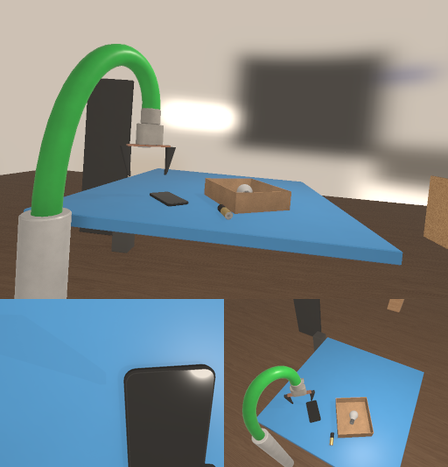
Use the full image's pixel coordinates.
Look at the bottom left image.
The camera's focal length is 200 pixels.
| true distance the spot at 119,389 to the phone located at 168,414 (millimetres) | 45 |
| estimated depth of the phone located at 168,414 (millimetres) | 167 |
| depth of the spot at 153,424 (millimetres) | 171 |
| estimated depth of the spot at 109,354 (millimetres) | 157 |
| measured depth of the spot at 119,389 (millimetres) | 168 |
| estimated depth of the spot at 92,337 (millimetres) | 153 |
| 3D dist the spot at 92,337 to the spot at 191,376 (millimetres) | 80 |
